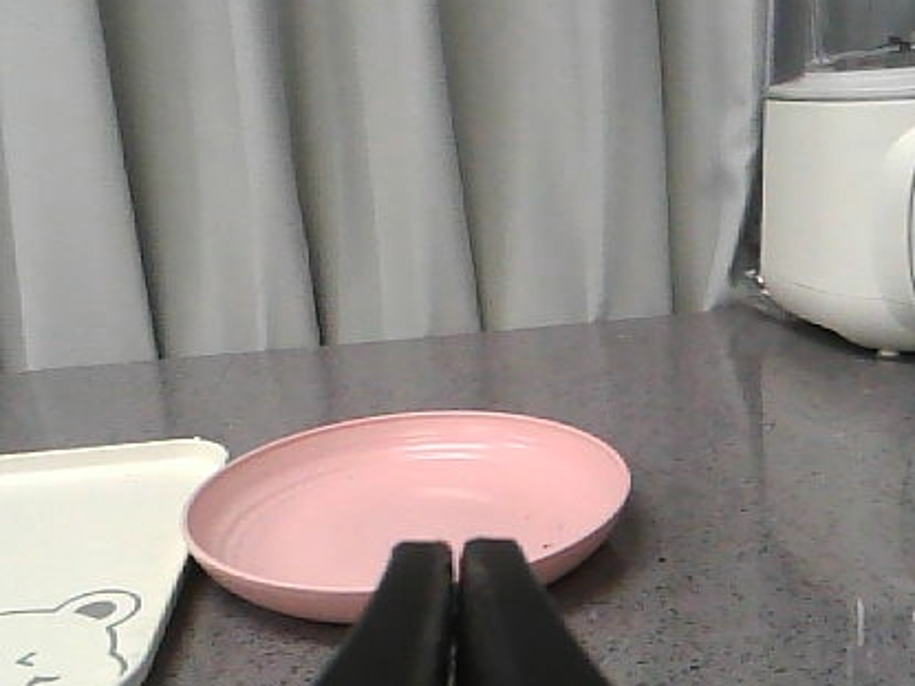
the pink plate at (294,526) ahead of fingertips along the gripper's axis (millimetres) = 337
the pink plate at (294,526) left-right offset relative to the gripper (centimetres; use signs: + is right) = -7.2
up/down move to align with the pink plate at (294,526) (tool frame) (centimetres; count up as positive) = -18.5
